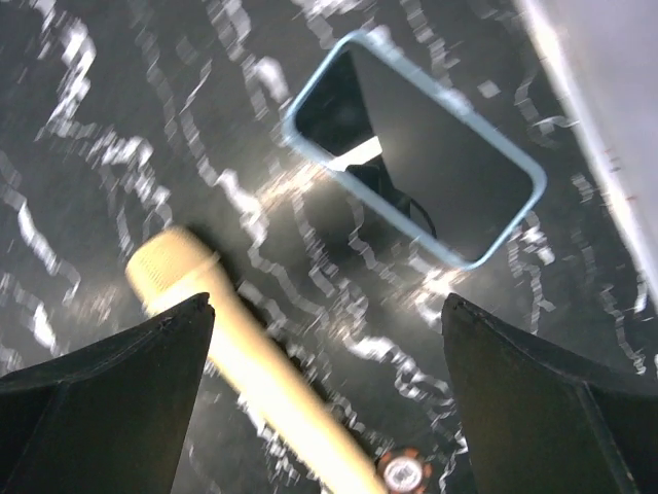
> How far apart are the light-blue phone case at 309,92 and pixel 55,160 in real space, point to point in inches? Leave out the unit.
7.0
> Is pixel 537,473 nearer to the camera than the light-blue phone case at 309,92, or the other way round?
pixel 537,473
> farther from camera: pixel 83,315 or pixel 534,186?
pixel 83,315
> Please report the distance between the lens and pixel 55,160. In inches, please. Leave out the unit.
10.5
